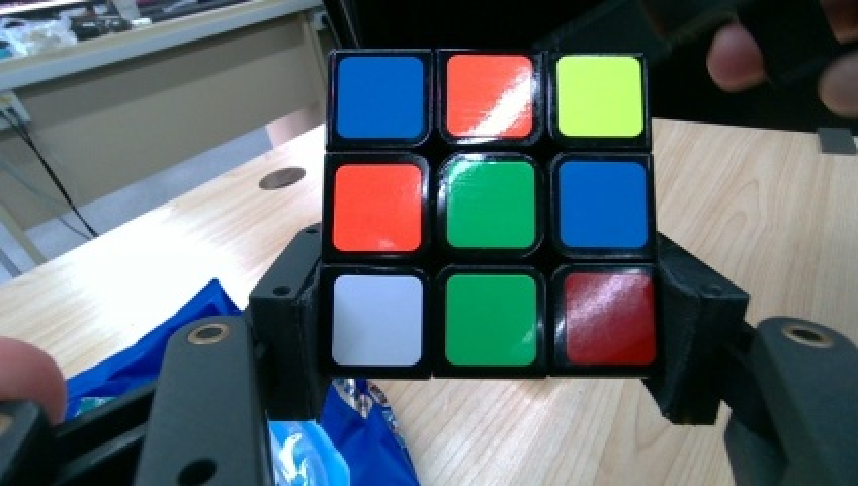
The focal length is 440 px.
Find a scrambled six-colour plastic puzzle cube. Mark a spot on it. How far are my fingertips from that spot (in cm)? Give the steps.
Where the fingertips would meet: at (468, 267), depth ≈ 11.2 cm
Scrambled six-colour plastic puzzle cube: at (486, 280), depth ≈ 8.0 cm
Forward = object depth − fingertip depth = 8.0 − 11.2 = -3.2 cm
Right of the fingertips ≈ 0.0 cm
Down from the fingertips ≈ 0.0 cm
Straight-line distance = √(forward² + right² + down²) = √((-3.2)² + 0.0² + 0.0²) = 3.2 cm
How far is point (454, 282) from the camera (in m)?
0.08
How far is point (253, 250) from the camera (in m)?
0.35
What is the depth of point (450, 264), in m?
0.08
